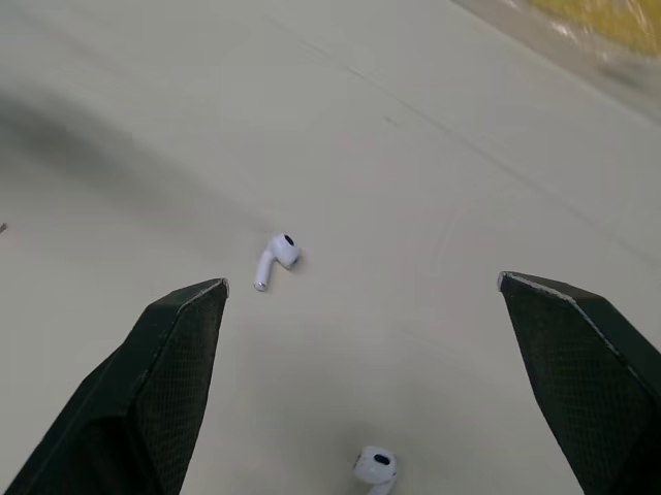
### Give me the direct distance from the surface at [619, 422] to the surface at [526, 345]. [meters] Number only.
0.030

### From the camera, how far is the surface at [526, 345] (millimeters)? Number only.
91

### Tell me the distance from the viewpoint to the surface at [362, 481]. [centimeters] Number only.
14.7

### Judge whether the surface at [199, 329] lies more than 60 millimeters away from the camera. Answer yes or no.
yes

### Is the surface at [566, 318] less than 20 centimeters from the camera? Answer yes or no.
yes

